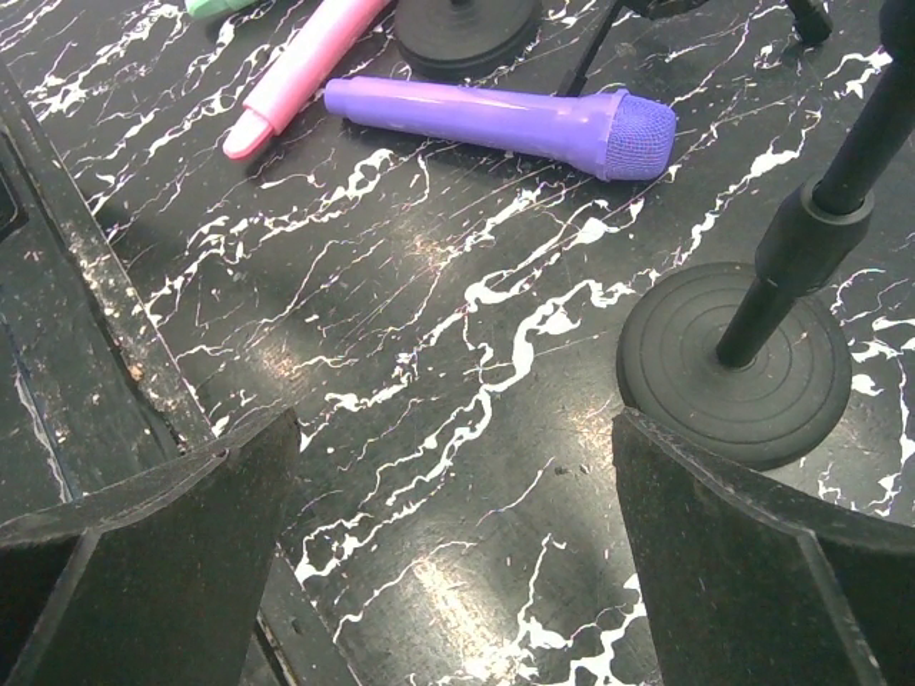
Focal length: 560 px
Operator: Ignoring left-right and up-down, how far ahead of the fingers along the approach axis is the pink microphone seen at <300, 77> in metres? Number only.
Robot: 0.326
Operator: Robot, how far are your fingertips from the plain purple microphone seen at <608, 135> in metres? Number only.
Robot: 0.222
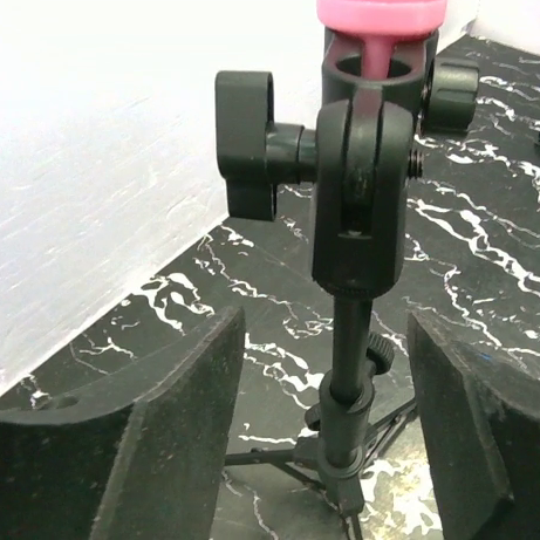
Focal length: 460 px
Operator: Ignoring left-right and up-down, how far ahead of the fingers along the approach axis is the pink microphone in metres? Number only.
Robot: 0.025
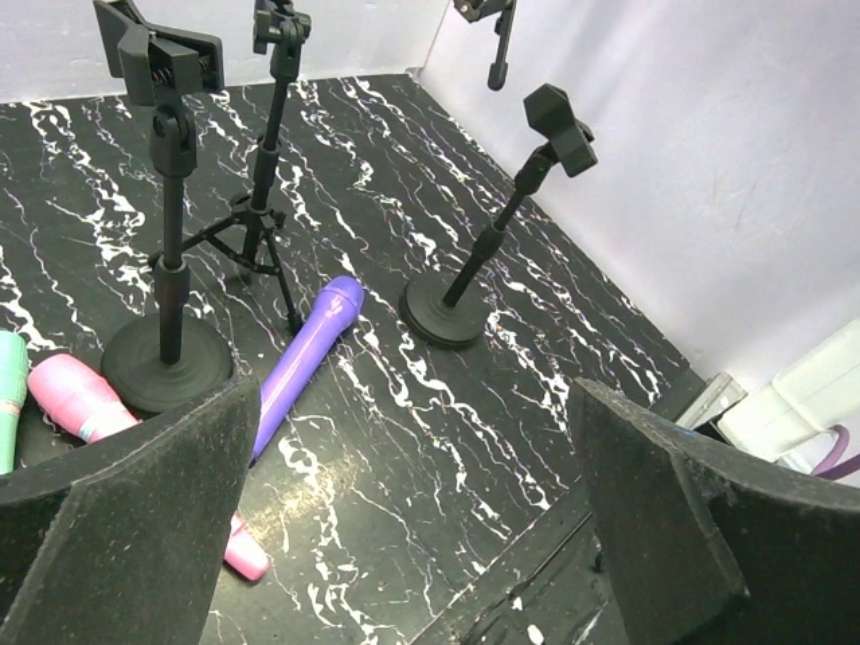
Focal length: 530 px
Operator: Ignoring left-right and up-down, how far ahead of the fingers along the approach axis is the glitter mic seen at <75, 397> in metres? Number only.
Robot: 0.132
